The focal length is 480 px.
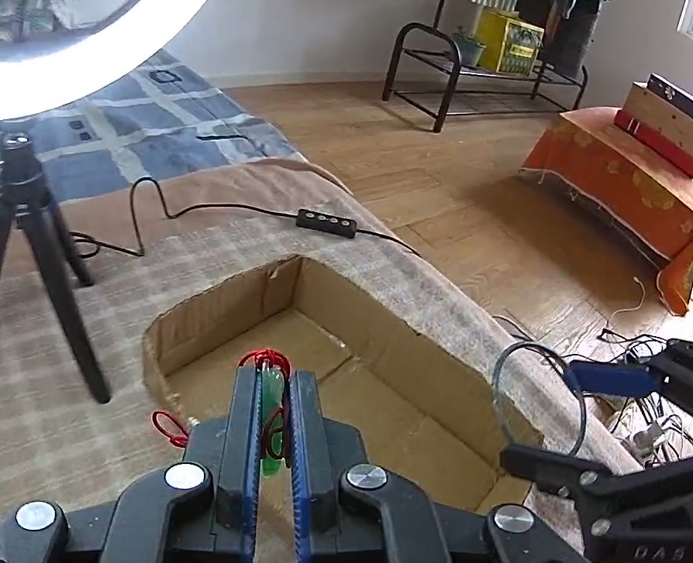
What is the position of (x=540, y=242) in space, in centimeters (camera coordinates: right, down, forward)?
(59.0, -11.2, 135.7)

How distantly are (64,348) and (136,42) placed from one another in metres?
0.250

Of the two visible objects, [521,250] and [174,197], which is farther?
[521,250]

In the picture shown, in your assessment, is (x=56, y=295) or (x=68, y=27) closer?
(x=68, y=27)

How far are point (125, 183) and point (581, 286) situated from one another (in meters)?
1.182

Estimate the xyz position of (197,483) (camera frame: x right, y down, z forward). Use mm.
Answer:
(-25, 35, 74)

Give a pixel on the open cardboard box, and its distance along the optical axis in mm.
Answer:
[394, 349], 382 mm

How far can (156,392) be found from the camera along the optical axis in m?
0.303

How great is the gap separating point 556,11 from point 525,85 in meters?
0.930

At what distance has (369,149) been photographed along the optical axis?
1.543 metres

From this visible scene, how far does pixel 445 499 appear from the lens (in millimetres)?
322

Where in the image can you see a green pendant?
[270, 430]

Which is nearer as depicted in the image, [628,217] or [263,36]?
[628,217]

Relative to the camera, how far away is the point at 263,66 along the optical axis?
5.732ft

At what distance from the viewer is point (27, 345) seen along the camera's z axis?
32.8 centimetres

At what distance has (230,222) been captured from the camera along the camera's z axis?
515 mm

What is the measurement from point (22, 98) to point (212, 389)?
0.799ft

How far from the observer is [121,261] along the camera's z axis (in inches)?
16.89

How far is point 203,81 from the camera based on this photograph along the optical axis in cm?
89.1
